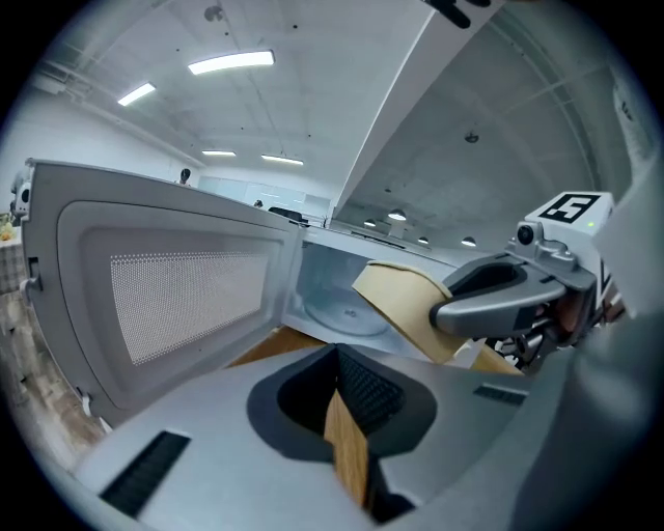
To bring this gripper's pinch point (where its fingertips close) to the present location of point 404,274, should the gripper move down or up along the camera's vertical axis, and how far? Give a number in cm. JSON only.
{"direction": "up", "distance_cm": 4.7}

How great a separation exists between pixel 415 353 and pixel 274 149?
5.803 m

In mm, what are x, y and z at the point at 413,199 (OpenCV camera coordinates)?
(2792, -2231, 4658)

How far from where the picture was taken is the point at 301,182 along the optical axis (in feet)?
15.399

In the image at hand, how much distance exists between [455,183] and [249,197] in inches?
238.00

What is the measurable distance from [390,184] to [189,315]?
17.086ft

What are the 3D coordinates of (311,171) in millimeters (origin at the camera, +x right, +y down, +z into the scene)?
(-597, -3062, 4597)

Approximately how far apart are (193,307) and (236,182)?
20.135ft

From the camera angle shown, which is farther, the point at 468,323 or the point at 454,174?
the point at 454,174

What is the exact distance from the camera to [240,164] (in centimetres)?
438.9

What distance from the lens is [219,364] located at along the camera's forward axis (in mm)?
192

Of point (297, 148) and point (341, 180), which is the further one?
point (341, 180)

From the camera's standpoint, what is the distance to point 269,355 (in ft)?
0.869

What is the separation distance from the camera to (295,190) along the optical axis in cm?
475.9

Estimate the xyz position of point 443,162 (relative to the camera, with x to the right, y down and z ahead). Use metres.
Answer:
(2.437, -2.236, 2.563)

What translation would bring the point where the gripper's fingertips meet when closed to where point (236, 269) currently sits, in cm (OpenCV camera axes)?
(-13.8, -4.9, 8.7)

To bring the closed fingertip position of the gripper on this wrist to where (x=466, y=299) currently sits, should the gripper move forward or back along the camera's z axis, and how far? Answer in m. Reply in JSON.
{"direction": "back", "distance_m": 0.022}

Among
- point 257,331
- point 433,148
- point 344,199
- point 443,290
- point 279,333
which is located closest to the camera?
point 443,290

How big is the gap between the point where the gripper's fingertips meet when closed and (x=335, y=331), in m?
0.244

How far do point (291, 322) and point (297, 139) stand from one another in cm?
481.3

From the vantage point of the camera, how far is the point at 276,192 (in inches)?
186.43

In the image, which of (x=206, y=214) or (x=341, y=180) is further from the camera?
(x=341, y=180)

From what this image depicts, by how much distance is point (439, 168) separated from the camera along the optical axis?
2.806m

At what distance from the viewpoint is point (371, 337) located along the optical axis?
1.112 ft

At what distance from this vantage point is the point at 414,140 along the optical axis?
2342 mm

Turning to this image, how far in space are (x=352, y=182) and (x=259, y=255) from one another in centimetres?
285.3

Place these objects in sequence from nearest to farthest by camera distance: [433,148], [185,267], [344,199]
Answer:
[185,267] → [433,148] → [344,199]
